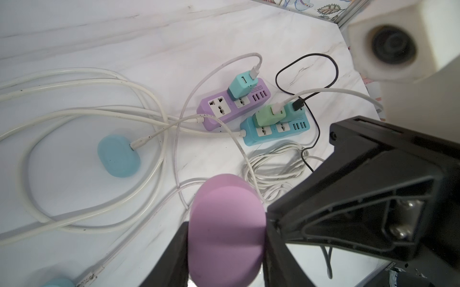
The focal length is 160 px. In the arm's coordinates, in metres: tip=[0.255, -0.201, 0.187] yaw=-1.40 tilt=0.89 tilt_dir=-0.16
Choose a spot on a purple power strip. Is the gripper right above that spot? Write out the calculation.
Purple power strip: pixel (218, 106)
Where the gripper would land: (228, 230)
Offset right in the image ≈ 0.038 m (measured parallel to the ground, though from here the point appears left of the landing spot)
Offset up in the image ≈ 0.169 m
Image right, in the arm's axes = (cos(yaw), sin(yaw)) = (cos(-1.40), sin(-1.40)) = (0.170, -0.985)
Image up, in the arm's axes = (-sin(yaw), cos(yaw)) = (0.985, 0.170)
Move = offset right · image right + offset up · image up = 0.038 · (0.170, -0.985) + 0.169 · (0.985, 0.170) = (0.173, -0.009) m
Target = tip + move = (0.255, -0.201) + (0.173, -0.009) = (0.428, -0.210) m
Distance to move = √(0.173² + (-0.009)²) = 0.173 m
Lined up (within 0.02 m)? 0.173 ≥ 0.02, so no
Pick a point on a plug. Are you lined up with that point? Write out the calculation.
Plug: pixel (243, 84)
Where the gripper would land: (228, 230)
Offset right in the image ≈ 0.067 m
Offset up in the image ≈ 0.189 m
Image right, in the arm's axes = (cos(yaw), sin(yaw)) = (cos(-1.40), sin(-1.40)) = (0.170, -0.985)
Image up, in the arm's axes = (-sin(yaw), cos(yaw)) = (0.985, 0.170)
Move = offset right · image right + offset up · image up = 0.067 · (0.170, -0.985) + 0.189 · (0.985, 0.170) = (0.198, -0.034) m
Target = tip + move = (0.255, -0.201) + (0.198, -0.034) = (0.453, -0.235) m
Distance to move = √(0.198² + (-0.034)²) = 0.201 m
Lined up (within 0.02 m)? 0.201 ≥ 0.02, so no
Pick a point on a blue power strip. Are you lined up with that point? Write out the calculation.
Blue power strip: pixel (262, 135)
Where the gripper would land: (228, 230)
Offset right in the image ≈ 0.128 m
Offset up in the image ≈ 0.129 m
Image right, in the arm's axes = (cos(yaw), sin(yaw)) = (cos(-1.40), sin(-1.40)) = (0.170, -0.985)
Image up, in the arm's axes = (-sin(yaw), cos(yaw)) = (0.985, 0.170)
Move = offset right · image right + offset up · image up = 0.128 · (0.170, -0.985) + 0.129 · (0.985, 0.170) = (0.149, -0.104) m
Target = tip + move = (0.255, -0.201) + (0.149, -0.104) = (0.404, -0.305) m
Distance to move = √(0.149² + (-0.104)²) = 0.182 m
Lined up (within 0.02 m)? 0.182 ≥ 0.02, so no
